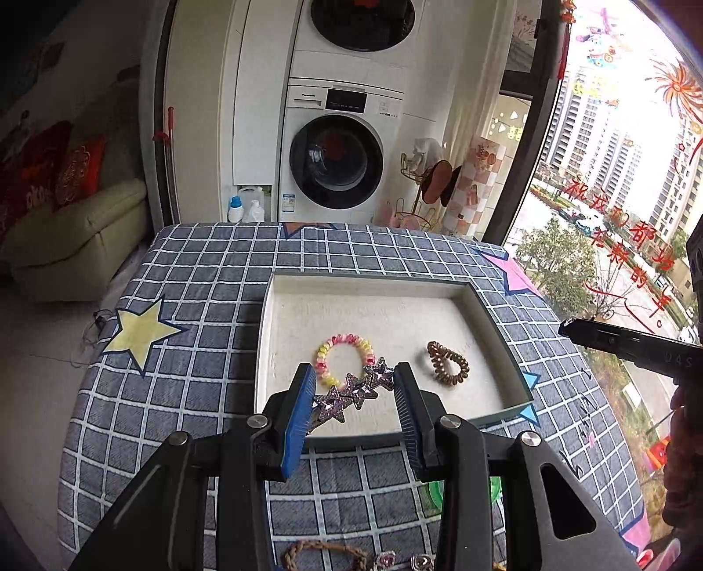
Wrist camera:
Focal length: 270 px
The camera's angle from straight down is 51 deg.
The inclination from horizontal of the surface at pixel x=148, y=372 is 0 deg.
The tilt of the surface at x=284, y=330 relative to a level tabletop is 1 deg.
